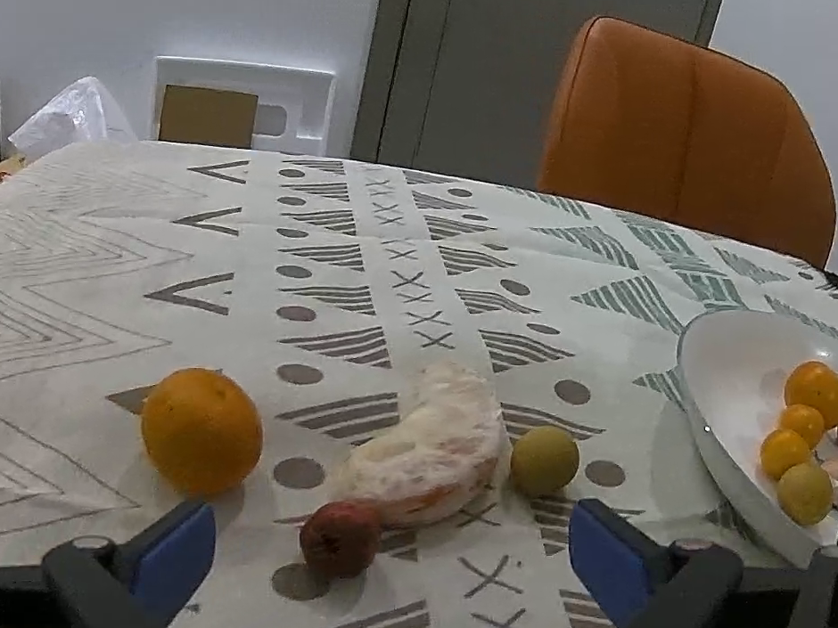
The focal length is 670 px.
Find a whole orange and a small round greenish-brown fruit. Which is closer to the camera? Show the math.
Whole orange: pixel (201, 422), depth ≈ 20.2 cm
Small round greenish-brown fruit: pixel (546, 454), depth ≈ 24.1 cm
Comparison: 20.2 < 24.1
Answer: whole orange
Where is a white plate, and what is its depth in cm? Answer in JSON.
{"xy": [735, 357], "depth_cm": 31.9}
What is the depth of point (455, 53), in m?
1.550
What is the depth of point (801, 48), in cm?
117.8
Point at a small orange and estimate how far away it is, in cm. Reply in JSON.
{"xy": [814, 386], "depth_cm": 29.6}
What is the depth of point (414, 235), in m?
0.409
